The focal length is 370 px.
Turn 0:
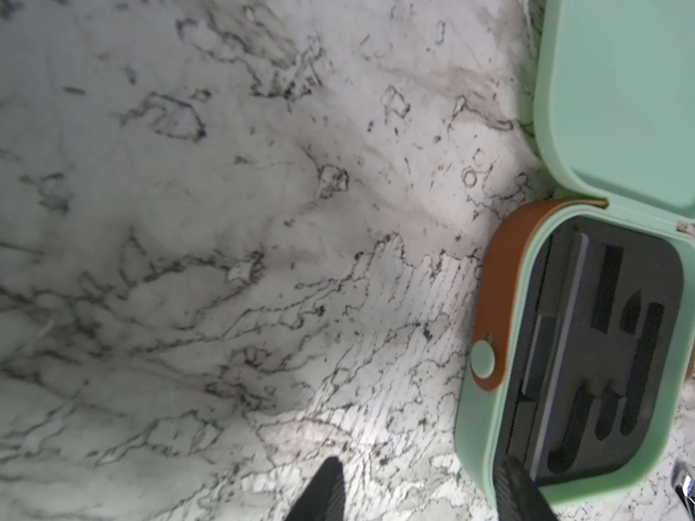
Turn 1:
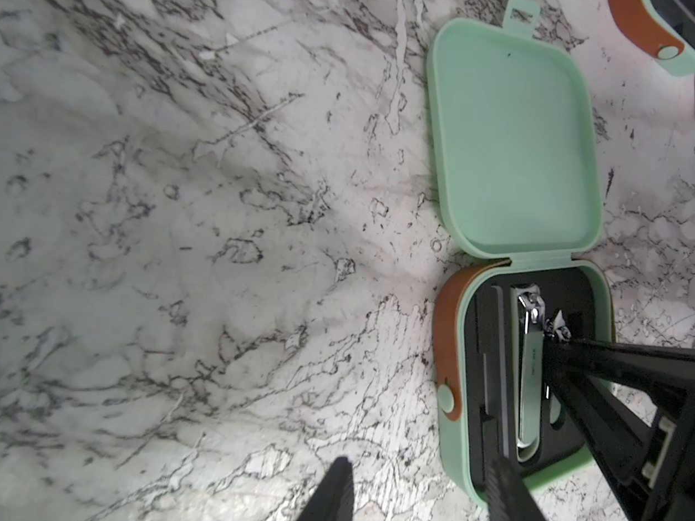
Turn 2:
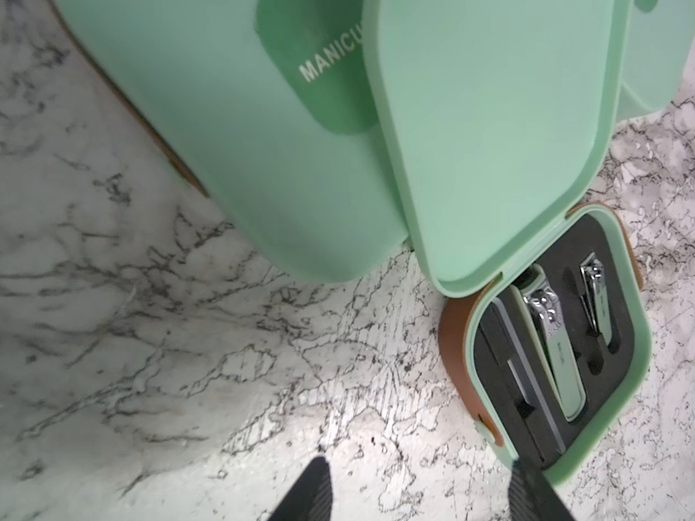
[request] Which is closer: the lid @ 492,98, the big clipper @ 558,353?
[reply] lid
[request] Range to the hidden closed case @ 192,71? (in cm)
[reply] 9.4
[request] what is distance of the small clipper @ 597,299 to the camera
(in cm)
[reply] 16.6
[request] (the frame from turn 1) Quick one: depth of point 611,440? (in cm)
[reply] 13.5
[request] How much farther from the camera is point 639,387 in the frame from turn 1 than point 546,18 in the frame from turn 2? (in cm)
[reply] 2.6
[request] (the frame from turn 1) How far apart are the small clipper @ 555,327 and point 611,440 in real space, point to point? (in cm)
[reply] 5.3
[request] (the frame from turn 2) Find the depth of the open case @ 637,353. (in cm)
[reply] 17.8
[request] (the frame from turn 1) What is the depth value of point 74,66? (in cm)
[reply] 12.7
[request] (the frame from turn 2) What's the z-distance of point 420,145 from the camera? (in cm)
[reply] 9.6
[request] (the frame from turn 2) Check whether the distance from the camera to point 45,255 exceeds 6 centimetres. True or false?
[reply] true
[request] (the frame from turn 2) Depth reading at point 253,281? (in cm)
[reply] 12.8
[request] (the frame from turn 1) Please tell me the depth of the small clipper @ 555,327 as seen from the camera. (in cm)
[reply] 17.3
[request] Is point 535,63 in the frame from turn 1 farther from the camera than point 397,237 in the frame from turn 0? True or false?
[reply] true
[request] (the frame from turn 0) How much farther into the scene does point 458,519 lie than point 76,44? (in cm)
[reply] 5.0
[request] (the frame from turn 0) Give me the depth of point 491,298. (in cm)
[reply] 11.6
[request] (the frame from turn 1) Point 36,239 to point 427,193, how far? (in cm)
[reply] 13.4
